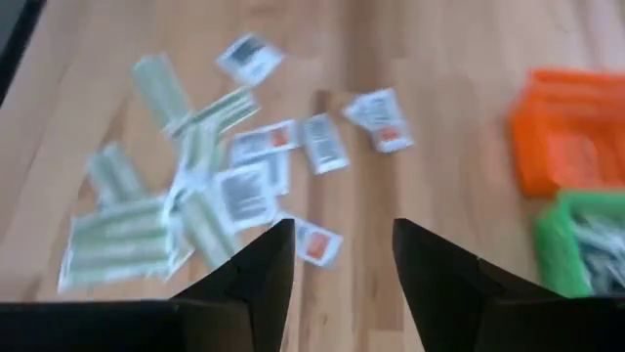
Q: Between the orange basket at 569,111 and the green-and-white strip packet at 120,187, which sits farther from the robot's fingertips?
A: the orange basket
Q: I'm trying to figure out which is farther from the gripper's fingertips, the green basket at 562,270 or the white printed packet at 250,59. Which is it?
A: the white printed packet
